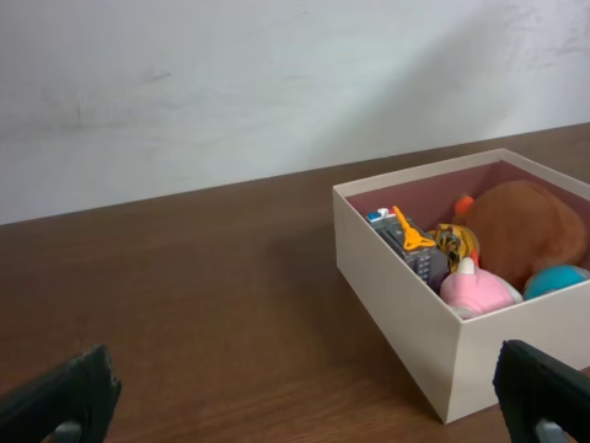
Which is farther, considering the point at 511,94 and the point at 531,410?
the point at 511,94

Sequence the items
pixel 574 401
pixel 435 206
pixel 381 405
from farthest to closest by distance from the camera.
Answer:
pixel 435 206 > pixel 381 405 > pixel 574 401

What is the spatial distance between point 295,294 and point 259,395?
0.368 ft

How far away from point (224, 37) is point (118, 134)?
199 millimetres

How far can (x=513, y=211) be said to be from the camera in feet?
1.063

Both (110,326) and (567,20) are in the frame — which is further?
(567,20)

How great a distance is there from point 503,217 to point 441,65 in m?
0.376

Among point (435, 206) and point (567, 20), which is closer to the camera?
point (435, 206)

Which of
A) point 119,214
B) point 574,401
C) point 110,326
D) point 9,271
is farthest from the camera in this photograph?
point 119,214

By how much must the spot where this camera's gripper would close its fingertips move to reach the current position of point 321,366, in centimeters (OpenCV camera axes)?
(1.8, 7.8, 21.3)

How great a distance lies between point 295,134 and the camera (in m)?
0.619

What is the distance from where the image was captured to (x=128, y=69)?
0.533 metres

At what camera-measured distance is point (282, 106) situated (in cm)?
59.5

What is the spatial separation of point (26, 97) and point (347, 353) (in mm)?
514

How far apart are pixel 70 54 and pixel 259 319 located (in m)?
0.420

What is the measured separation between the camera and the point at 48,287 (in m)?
0.439

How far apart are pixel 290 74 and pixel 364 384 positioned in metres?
0.442

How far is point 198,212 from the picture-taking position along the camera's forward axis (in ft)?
1.826

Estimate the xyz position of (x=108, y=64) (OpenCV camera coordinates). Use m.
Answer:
(-0.242, -0.204, 0.526)

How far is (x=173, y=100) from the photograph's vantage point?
0.561 m

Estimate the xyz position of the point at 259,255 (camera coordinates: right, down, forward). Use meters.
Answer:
(-0.039, 0.038, 0.450)

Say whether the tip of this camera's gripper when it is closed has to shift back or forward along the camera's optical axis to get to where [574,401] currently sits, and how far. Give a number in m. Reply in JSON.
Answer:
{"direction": "back", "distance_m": 0.028}

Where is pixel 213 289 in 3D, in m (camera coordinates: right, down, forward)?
(-0.082, 0.069, 0.404)

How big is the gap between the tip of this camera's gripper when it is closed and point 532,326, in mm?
191

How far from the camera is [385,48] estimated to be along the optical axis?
0.587m

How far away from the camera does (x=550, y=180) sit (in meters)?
0.353

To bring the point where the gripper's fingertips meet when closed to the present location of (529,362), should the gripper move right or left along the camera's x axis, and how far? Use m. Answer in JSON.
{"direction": "right", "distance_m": 0.046}
